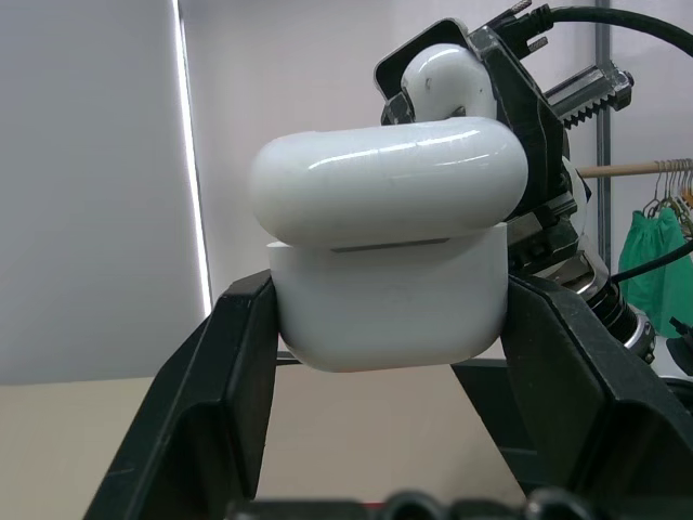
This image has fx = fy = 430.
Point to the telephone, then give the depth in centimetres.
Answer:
Not in the image.
At which pixel can you see the white case, and how far away, in centimetres?
Answer:
column 388, row 260, 8.5 centimeters
